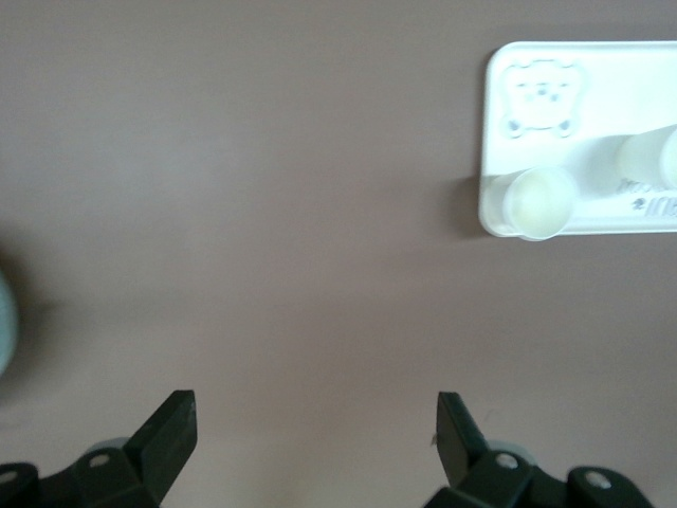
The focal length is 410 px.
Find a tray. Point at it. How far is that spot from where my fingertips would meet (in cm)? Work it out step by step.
Where the fingertips would meet: pixel (316, 413), depth ≈ 16.4 cm
Tray: pixel (592, 106), depth ≈ 48.5 cm
Ahead = object depth - fingertip depth = 48.5 - 16.4 = 32.1 cm
Right of the fingertips ≈ 31.0 cm
Down from the fingertips ≈ -24.4 cm
Distance = sqrt(ahead^2 + right^2 + down^2) = sqrt(32.1^2 + 31.0^2 + (-24.4)^2) = 50.9 cm
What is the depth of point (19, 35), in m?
0.441
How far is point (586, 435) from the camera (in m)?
0.588
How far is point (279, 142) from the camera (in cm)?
47.9
